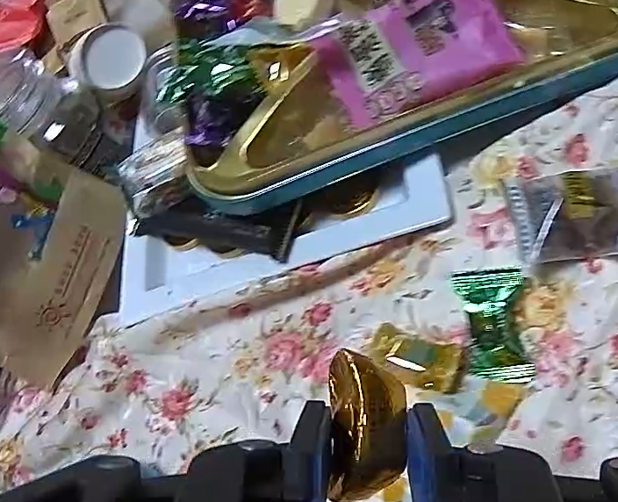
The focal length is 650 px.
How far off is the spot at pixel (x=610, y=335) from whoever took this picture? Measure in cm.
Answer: 27.7 cm
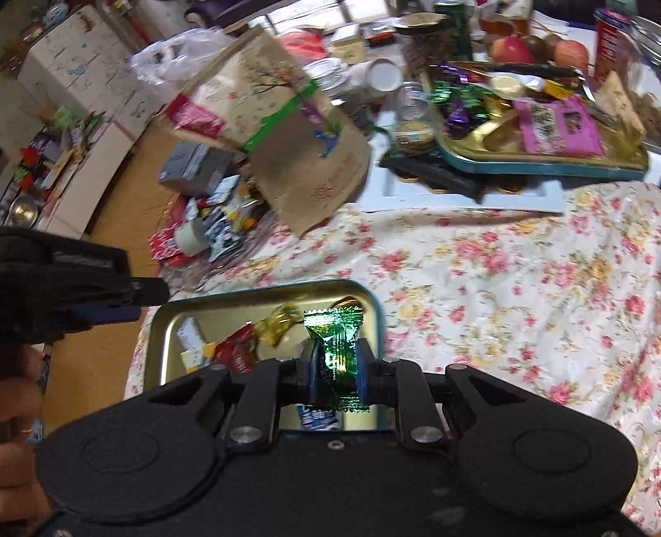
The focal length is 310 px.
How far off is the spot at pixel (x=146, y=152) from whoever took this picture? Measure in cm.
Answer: 152.1 cm
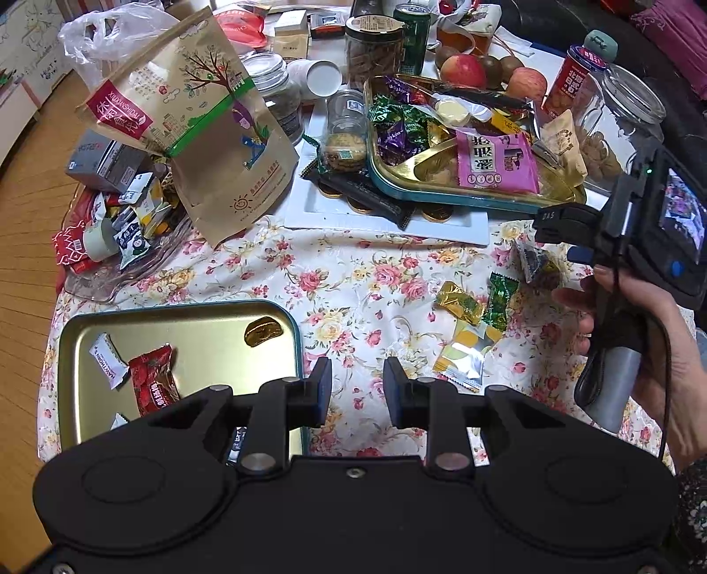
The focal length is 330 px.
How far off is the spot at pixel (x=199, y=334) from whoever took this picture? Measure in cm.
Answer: 30.9 cm
